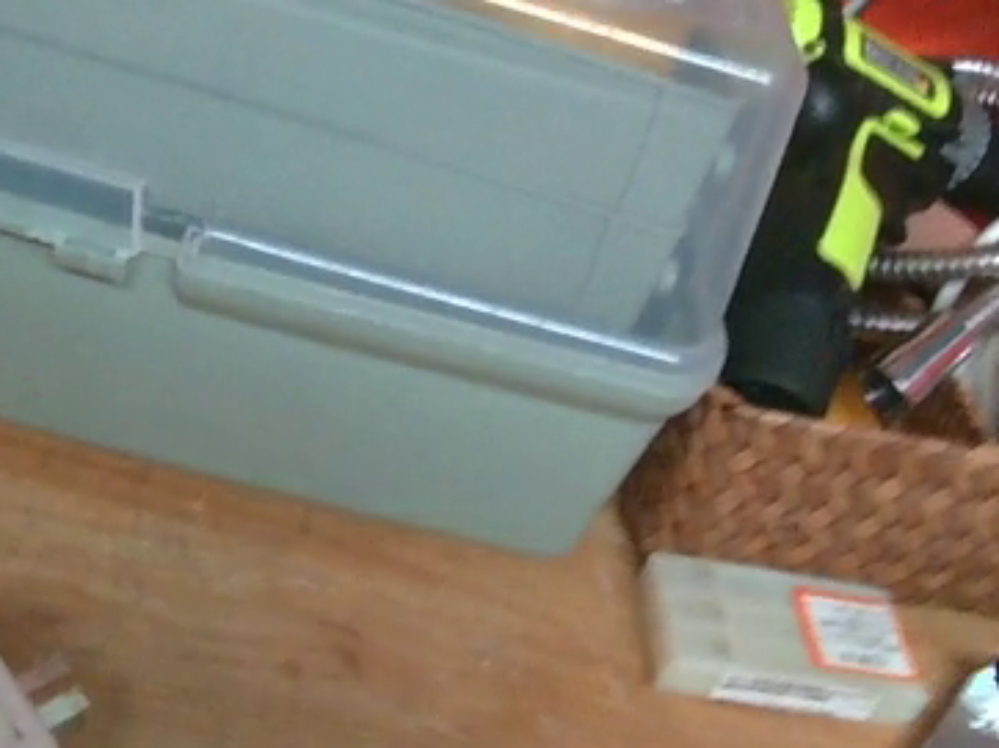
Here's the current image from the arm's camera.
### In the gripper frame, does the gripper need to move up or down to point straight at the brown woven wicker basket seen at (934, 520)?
down

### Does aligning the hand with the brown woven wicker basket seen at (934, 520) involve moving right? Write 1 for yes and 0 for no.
1

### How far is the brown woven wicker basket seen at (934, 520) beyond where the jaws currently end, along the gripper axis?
approximately 9 inches

